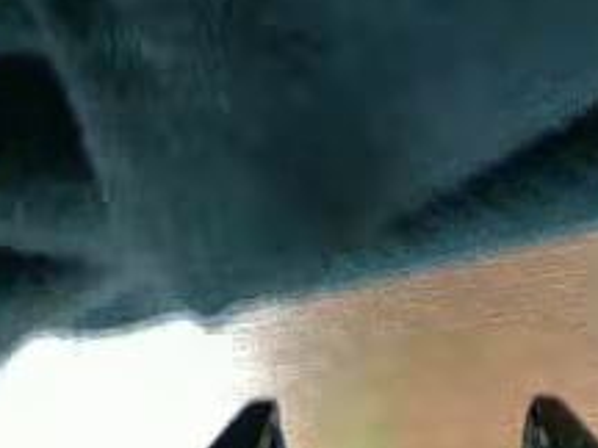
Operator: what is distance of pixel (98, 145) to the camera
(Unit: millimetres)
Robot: 115 millimetres.
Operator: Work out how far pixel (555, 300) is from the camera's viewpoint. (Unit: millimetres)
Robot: 142 millimetres.
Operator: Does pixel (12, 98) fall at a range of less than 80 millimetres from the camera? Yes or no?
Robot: No.
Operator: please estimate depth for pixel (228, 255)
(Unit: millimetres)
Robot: 124 millimetres.
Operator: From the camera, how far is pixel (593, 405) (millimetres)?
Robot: 165 millimetres.
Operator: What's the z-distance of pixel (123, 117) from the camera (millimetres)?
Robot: 112 millimetres.
